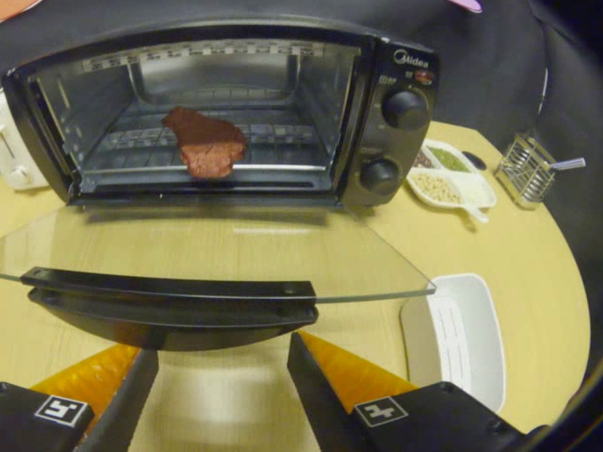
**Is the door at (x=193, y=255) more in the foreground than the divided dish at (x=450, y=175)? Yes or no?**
yes

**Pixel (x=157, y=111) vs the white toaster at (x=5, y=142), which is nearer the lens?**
The white toaster at (x=5, y=142) is closer.

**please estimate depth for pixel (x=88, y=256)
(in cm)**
I'd say 20.9 cm.

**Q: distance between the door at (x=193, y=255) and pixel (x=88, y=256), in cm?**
About 10.5 cm apart.

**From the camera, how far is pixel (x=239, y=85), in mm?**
Pixel (x=239, y=85) sits about 361 mm away.

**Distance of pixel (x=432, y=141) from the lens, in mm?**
It's roughly 424 mm from the lens.

